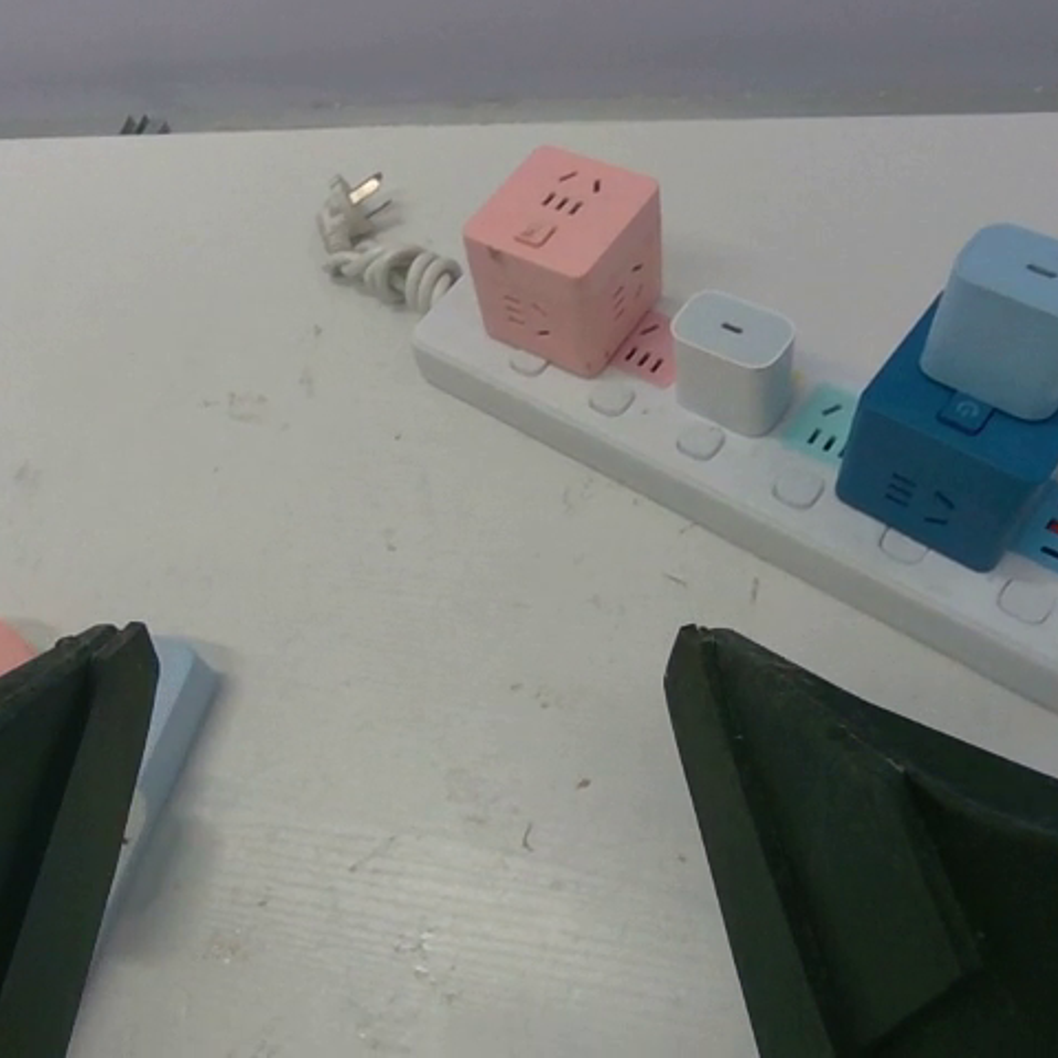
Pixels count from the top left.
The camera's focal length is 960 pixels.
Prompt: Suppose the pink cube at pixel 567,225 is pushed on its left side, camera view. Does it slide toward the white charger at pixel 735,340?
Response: yes

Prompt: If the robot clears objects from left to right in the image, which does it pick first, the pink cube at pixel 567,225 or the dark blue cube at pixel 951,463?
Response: the pink cube

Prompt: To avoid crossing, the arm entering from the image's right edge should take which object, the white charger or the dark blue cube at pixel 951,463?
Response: the dark blue cube

